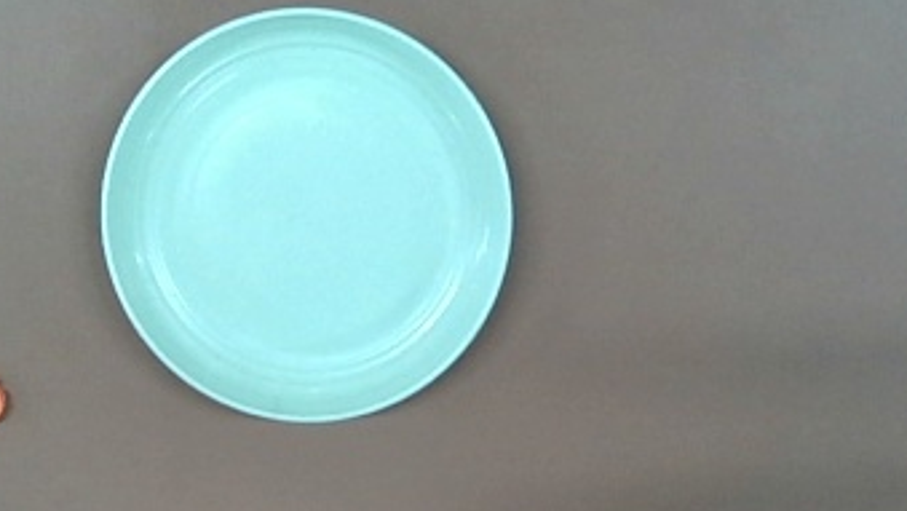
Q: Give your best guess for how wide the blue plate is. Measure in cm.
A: 19.6 cm
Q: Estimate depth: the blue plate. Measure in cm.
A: 51.9 cm
